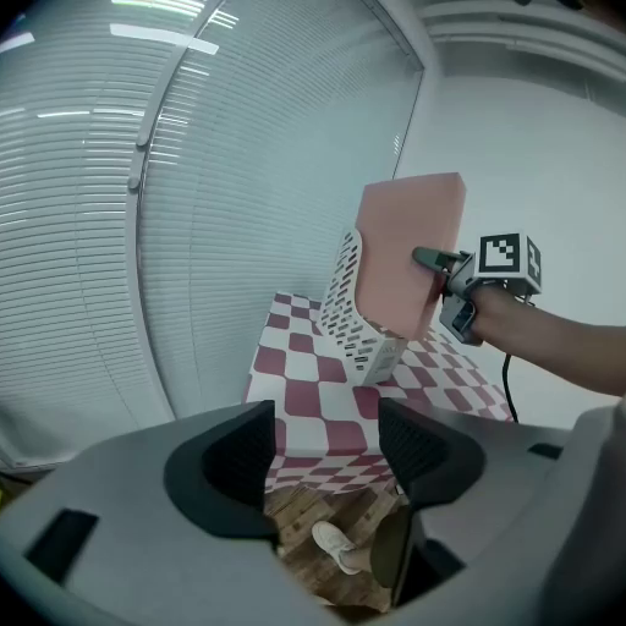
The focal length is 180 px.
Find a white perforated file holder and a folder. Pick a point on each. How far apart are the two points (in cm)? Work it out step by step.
White perforated file holder: pixel (347, 312), depth ≈ 43.9 cm
Folder: pixel (406, 250), depth ≈ 33.3 cm
Difference across the image ≈ 16.1 cm
Depth difference = 43.9 - 33.3 = 10.6 cm
Total distance = sqrt(difference across the image^2 + depth difference^2) = sqrt(16.1^2 + 10.6^2) = 19.3 cm
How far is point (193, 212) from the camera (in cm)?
42.8
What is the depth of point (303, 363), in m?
0.400
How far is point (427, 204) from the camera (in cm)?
29.1
